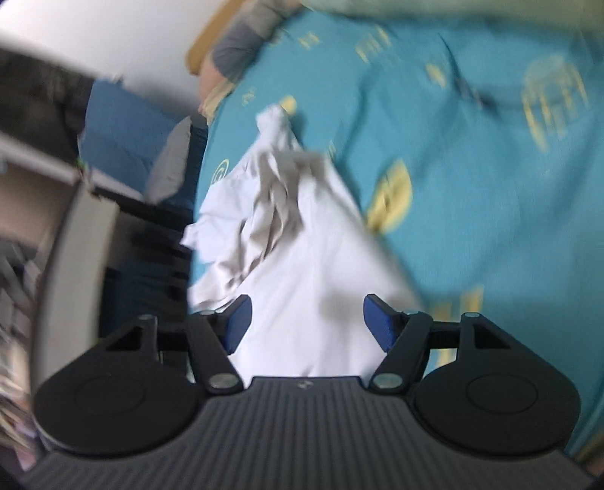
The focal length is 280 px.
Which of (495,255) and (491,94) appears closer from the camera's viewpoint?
(495,255)

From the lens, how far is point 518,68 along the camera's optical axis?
0.16m

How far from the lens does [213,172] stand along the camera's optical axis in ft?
1.86

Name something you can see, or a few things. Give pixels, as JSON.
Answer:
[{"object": "shirt", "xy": [302, 241]}]

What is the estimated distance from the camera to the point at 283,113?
0.37 metres

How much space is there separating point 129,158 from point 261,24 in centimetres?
108.3

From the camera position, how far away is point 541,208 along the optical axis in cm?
13.7

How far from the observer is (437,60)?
22.9cm

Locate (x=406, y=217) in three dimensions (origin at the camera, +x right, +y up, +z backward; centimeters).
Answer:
(7.6, 1.5, -20.8)

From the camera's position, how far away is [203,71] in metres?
0.70

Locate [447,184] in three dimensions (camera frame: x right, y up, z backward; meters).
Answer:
(0.106, 0.040, -0.192)

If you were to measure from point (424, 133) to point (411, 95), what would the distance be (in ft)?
0.18

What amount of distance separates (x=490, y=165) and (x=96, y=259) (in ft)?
3.11

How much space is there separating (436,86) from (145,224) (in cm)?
114.9

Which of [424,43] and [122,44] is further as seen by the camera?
[122,44]

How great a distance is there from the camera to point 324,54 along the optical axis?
15.09 inches

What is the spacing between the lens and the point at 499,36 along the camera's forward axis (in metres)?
0.18

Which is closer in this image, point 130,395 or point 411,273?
point 130,395
